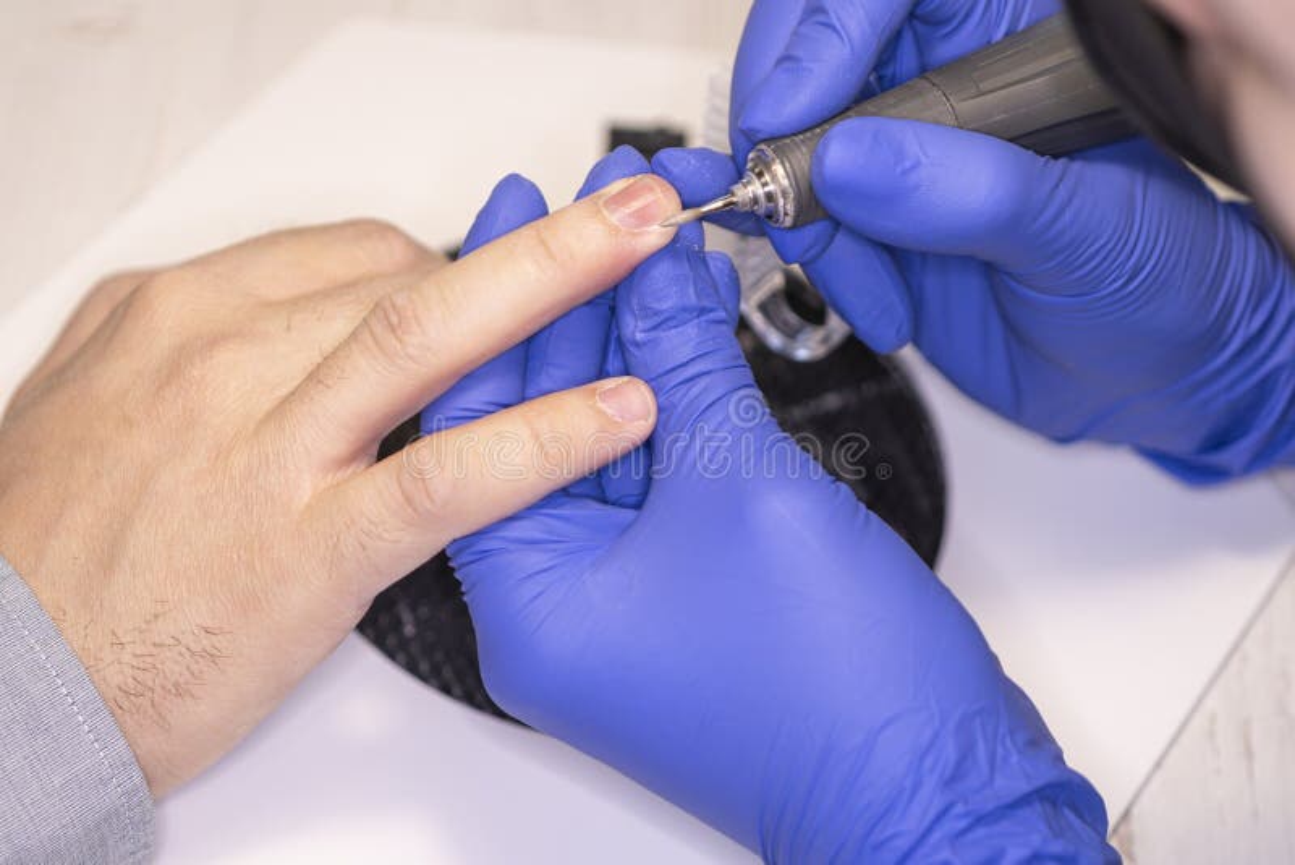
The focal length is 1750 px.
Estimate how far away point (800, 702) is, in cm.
28.6
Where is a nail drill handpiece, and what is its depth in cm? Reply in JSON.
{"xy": [951, 94], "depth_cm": 30.5}
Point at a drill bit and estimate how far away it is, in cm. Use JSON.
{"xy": [701, 211], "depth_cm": 30.1}
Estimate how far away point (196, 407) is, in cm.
32.5
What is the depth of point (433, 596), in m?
0.34
